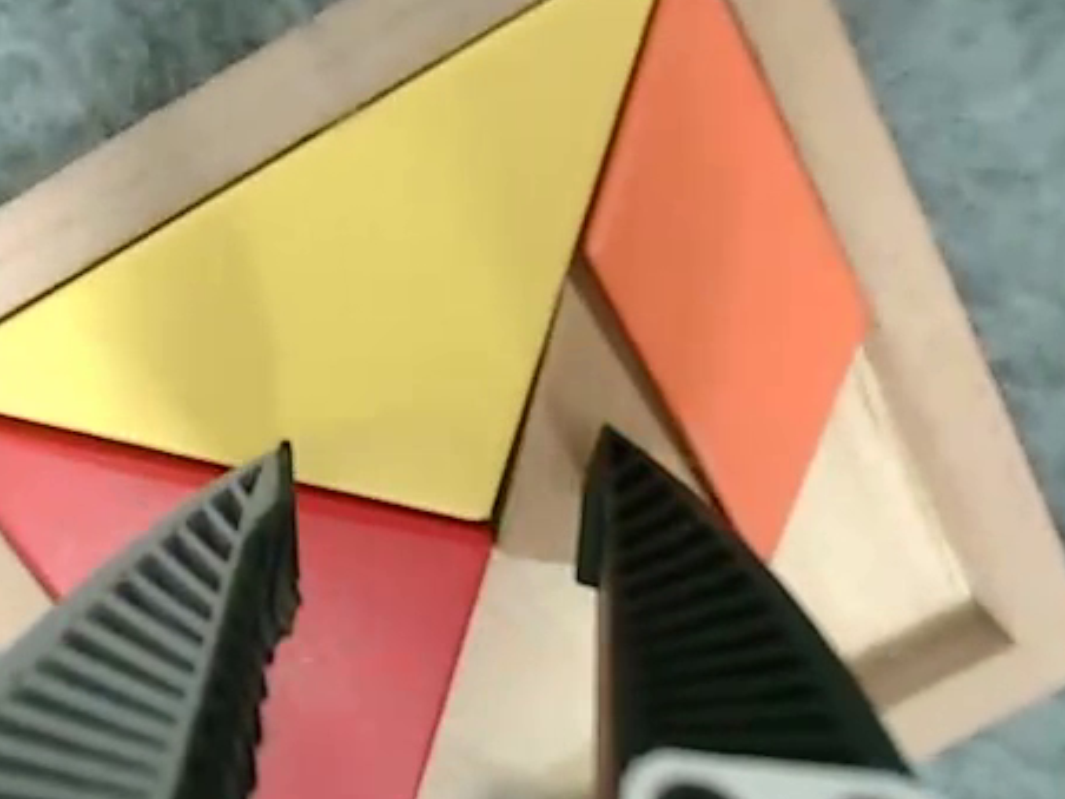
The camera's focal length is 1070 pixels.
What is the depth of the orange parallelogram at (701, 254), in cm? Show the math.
Physical size ~ 2.5 cm
Edge pixels: (609, 298), (817, 200)
Size in the image = sqrt((817 - 609)**2 + (298 - 200)**2) = 230 px
Depth = focal length * physical size / size in the image = 1070 * 2.5 / 230 = 11.6 cm
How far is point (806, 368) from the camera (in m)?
0.122
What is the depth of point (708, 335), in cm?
11.8
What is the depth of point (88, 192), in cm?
11.1
